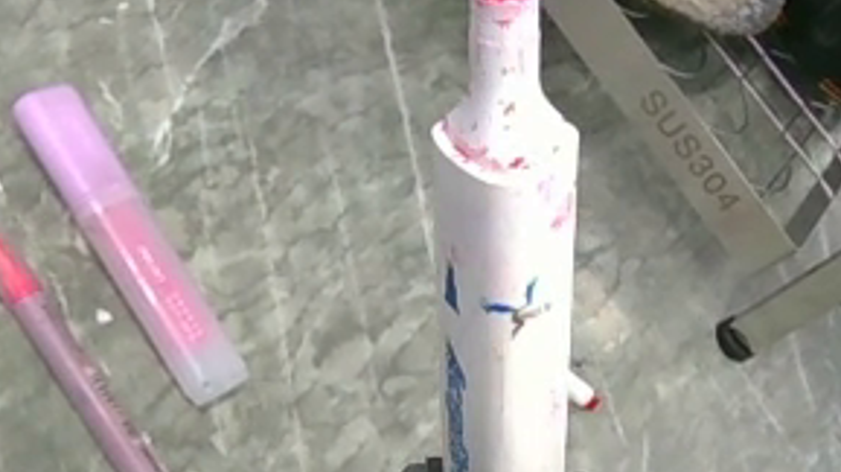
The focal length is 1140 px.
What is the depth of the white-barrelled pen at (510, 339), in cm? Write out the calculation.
Actual span ≈ 1.1 cm
Edge pixels: (445, 343), (570, 337)
Apparent span = √((570 − 445)² + (343 − 337)²) = 125 px
Depth = focal length × actual span ÷ apparent span = 1140 × 1.1 ÷ 125 = 10.0 cm
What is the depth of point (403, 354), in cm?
44.9
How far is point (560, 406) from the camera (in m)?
0.109
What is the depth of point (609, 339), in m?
0.522
